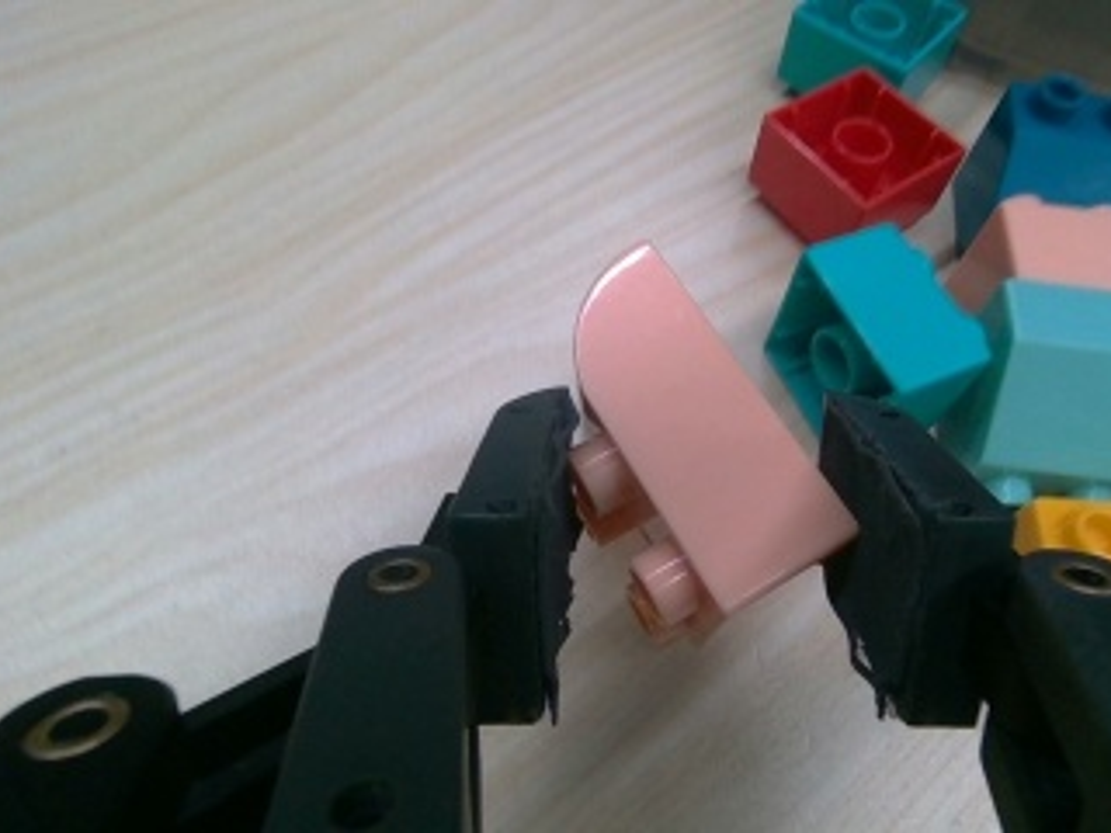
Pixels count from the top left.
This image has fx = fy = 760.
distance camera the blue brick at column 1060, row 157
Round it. approx. 0.16 m
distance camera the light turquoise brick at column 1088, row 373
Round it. approx. 0.13 m
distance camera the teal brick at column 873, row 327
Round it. approx. 0.13 m
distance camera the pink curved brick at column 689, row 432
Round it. approx. 0.09 m
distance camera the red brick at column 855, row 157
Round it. approx. 0.16 m
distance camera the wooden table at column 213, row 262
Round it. approx. 0.16 m
